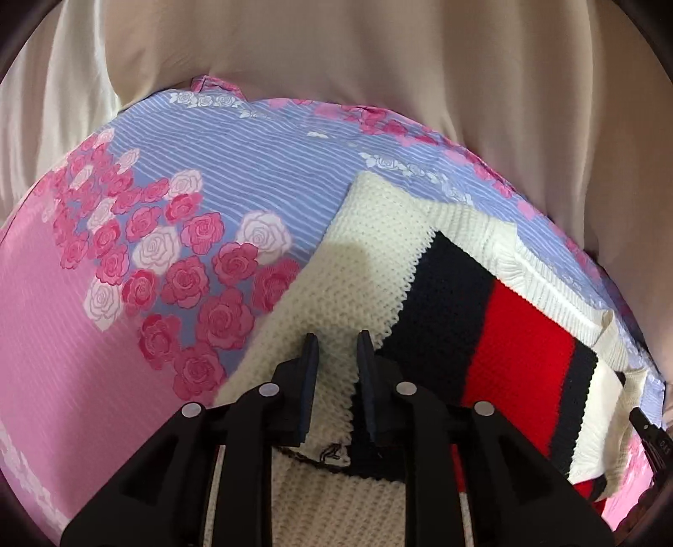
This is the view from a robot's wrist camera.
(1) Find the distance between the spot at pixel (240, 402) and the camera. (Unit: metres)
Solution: 0.072 metres
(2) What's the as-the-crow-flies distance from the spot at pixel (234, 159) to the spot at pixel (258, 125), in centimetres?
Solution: 6.2 centimetres
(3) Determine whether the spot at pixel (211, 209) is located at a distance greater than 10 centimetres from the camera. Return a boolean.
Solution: True
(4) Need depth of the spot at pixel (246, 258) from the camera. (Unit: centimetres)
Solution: 15.1 centimetres
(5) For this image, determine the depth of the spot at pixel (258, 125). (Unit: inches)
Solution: 8.7 inches
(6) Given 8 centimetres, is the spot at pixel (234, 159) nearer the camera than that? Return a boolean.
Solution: False
